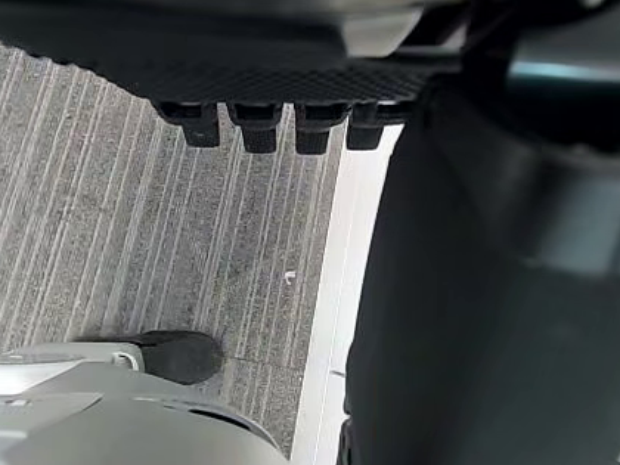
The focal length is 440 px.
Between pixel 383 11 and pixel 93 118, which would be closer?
pixel 383 11

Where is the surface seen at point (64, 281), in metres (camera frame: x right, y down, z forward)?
(-0.319, 0.063, 0.556)

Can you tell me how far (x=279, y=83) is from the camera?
71 mm

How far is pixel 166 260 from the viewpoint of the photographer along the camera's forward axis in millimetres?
598

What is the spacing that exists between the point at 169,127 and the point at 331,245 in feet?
0.95

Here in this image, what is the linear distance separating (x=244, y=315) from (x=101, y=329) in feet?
0.62

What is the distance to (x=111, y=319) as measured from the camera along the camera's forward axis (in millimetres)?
567

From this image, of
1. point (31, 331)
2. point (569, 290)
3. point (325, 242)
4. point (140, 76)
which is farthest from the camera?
point (325, 242)

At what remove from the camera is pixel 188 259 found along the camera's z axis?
60.7 cm

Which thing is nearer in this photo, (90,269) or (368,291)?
(368,291)

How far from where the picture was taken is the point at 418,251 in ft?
0.19

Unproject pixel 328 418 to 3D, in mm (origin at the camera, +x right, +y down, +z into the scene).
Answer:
(20, 215, 524)

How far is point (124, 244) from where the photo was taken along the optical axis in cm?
58.4

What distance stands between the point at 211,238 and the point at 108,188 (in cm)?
15.6

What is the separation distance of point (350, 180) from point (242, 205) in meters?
0.16

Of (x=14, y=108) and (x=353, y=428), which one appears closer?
(x=353, y=428)

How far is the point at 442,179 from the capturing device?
53 millimetres

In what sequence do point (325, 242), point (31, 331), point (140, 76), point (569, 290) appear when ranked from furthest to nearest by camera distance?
point (325, 242) > point (31, 331) > point (140, 76) > point (569, 290)

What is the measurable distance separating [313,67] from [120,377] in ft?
0.38

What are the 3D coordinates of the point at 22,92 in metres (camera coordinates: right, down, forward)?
(-0.387, -0.190, 0.570)

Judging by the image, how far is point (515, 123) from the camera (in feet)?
0.15

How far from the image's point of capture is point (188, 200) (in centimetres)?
61.8

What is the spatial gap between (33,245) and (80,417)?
0.57 m
